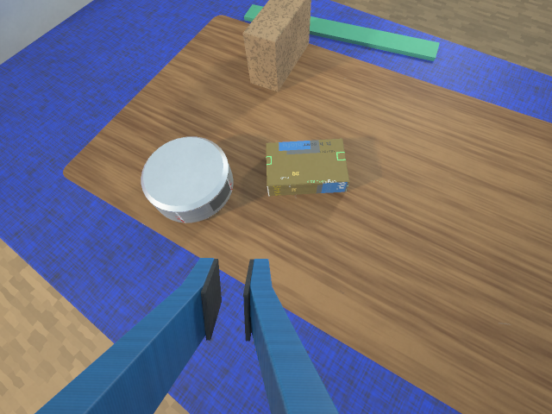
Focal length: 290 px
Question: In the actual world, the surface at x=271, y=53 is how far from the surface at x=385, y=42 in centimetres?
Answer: 17.2

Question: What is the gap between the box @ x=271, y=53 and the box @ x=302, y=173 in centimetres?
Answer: 9.2

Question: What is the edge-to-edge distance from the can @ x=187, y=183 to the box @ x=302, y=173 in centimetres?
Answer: 3.6

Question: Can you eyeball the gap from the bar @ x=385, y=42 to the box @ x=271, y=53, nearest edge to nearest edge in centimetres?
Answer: 1.8

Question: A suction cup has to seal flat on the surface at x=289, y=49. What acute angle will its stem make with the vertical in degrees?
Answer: 90

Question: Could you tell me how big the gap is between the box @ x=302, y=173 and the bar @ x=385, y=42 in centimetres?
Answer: 17.4

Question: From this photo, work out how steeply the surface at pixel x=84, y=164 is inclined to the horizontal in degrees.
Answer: 0

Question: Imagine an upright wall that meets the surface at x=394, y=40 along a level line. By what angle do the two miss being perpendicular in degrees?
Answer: 0

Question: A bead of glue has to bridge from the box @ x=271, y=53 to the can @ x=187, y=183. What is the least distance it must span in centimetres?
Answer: 11.5

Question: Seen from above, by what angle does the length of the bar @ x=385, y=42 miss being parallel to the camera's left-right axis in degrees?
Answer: 22

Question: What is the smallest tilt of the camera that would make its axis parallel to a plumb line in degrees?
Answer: 25

